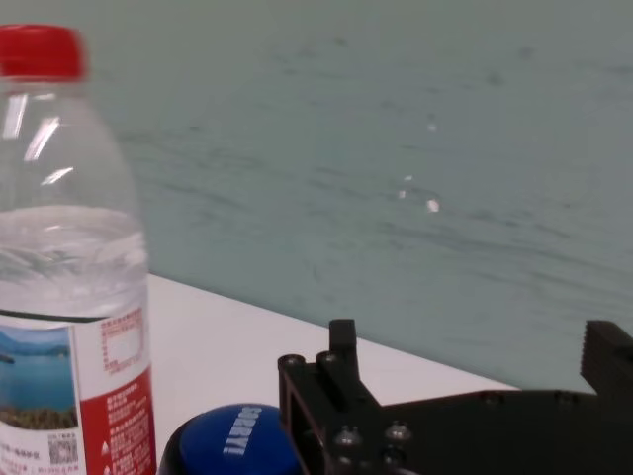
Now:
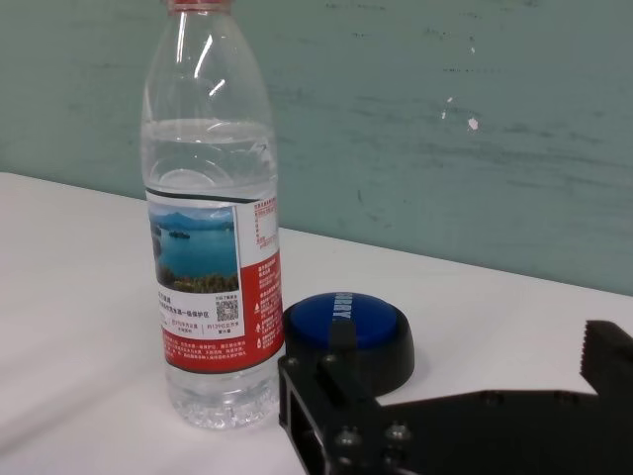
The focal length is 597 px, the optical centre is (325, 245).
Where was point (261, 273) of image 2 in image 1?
[111, 405]
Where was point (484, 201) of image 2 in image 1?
[444, 290]
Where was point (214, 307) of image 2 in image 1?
[46, 447]
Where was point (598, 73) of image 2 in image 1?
[568, 161]
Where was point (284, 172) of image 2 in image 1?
[238, 240]
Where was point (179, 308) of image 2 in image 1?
[7, 443]
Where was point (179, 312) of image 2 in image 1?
[7, 448]
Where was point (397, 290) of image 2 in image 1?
hidden
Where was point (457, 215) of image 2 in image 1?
[415, 303]
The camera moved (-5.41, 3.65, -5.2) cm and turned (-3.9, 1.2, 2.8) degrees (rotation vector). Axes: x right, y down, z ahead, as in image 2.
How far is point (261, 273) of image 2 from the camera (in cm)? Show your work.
Match in image 1: (111, 405)
Lens distortion: small
Corrected for the turn = (111, 405) rotated by (3.9, -1.2, -2.8) degrees = (107, 374)
Parallax in x = 107 - 261 = -154 px
Pixels from centre = 107 - 325 = -218 px
Depth = (focal length × move right - pixels from centre × move ahead) / parallax = (597 × (-5.41) - (-218) × (-5.2)) / (-154) = (-3229.77 - 1133.6) / (-154) = -4363.37 / (-154) = 28.3 cm
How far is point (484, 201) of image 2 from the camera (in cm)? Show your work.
Match in image 1: (444, 290)
Lens distortion: small
Corrected for the turn = (444, 290) rotated by (3.9, -1.2, -2.8) degrees = (432, 244)
Parallax in x = 432 - 484 = -52 px
Pixels from centre = 432 - 325 = 107 px
Depth = (focal length × move right - pixels from centre × move ahead) / parallax = (597 × (-5.41) - 107 × (-5.2)) / (-52) = (-3229.77 - (-556.4)) / (-52) = -2673.37 / (-52) = 51.4 cm
